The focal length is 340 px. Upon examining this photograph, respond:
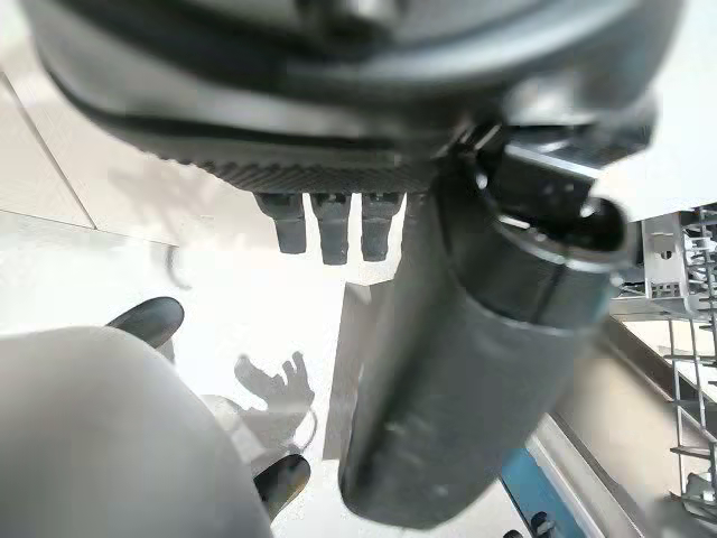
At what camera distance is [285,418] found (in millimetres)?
655

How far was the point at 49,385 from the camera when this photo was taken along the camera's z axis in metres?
0.119

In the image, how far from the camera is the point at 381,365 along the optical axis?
0.211 feet

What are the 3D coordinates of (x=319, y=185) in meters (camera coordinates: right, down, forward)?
(-0.010, -0.019, 0.065)

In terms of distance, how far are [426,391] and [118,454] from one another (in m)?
0.080

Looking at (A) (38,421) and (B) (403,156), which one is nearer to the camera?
(B) (403,156)

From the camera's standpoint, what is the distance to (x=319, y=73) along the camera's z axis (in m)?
0.039

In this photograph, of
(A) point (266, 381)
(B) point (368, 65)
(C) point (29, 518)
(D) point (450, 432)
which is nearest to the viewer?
(B) point (368, 65)

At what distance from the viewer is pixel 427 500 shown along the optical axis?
0.074 meters

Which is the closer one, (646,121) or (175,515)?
(646,121)

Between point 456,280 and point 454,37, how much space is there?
0.093 feet

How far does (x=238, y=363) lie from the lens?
0.591 meters

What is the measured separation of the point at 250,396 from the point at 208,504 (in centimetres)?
59.5

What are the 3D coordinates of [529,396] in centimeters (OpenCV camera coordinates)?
(2.5, 1.8, 5.3)

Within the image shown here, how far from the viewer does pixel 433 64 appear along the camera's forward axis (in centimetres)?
3.9

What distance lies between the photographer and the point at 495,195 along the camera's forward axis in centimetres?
4.9

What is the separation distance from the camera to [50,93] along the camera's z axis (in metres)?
0.120

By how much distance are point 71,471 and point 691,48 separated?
0.215 m

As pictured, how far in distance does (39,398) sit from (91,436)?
0.026 m

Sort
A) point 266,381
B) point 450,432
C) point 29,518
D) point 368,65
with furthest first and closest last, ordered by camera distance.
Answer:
point 266,381 → point 29,518 → point 450,432 → point 368,65

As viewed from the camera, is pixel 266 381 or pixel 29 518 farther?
pixel 266 381

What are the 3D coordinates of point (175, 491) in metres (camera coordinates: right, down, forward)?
(-0.046, 0.048, 0.080)

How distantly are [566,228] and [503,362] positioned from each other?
2.1 cm
